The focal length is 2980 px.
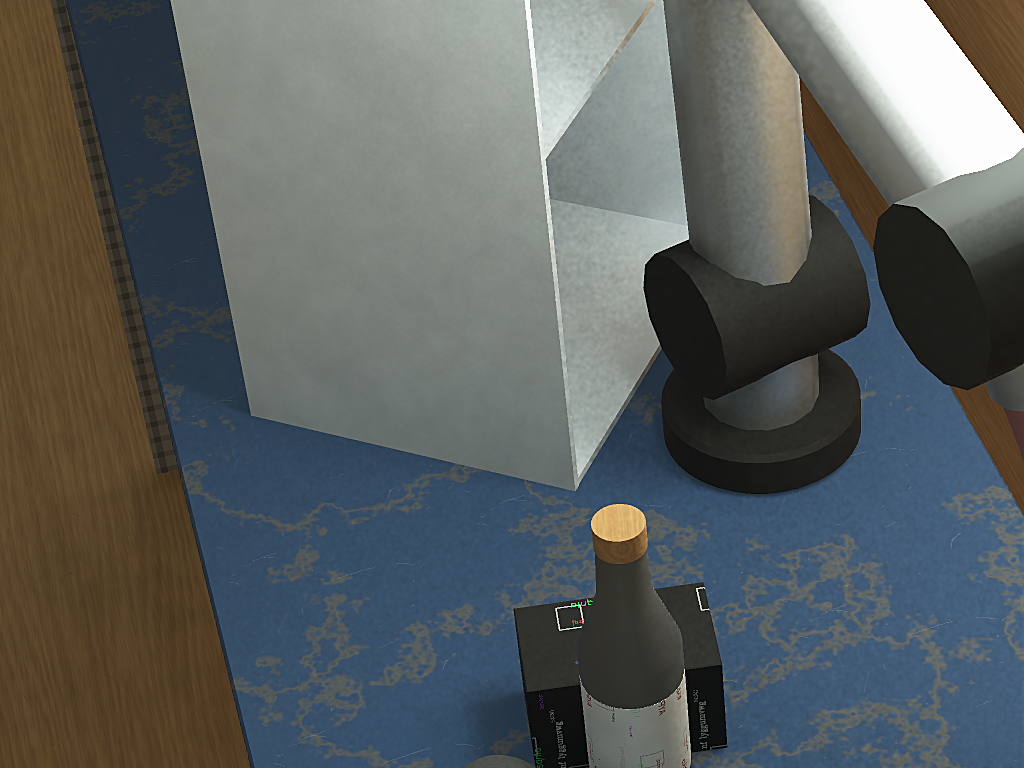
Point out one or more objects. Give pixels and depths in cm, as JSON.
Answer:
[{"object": "bottle", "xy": [630, 655], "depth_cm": 165.7}]

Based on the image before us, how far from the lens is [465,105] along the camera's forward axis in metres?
1.813

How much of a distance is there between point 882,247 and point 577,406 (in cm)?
54.1

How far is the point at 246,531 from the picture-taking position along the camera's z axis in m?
1.991

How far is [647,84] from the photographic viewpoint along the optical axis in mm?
2123

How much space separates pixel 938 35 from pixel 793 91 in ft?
0.827

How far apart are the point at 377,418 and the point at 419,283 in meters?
0.138

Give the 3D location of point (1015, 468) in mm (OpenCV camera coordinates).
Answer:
(449, 75, 2655)

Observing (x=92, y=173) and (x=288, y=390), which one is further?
(x=92, y=173)

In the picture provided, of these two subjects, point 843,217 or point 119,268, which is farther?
point 119,268

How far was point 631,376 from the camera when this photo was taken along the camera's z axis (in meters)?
2.068

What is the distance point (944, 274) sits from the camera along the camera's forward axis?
58.51 inches

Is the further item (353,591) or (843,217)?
(843,217)

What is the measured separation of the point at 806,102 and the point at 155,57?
0.893 meters

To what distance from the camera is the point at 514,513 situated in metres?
1.980

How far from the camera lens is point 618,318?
2118 mm

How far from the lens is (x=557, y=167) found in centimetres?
221.0

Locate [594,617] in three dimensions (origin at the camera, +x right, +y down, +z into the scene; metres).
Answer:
(0.046, 0.130, 1.662)
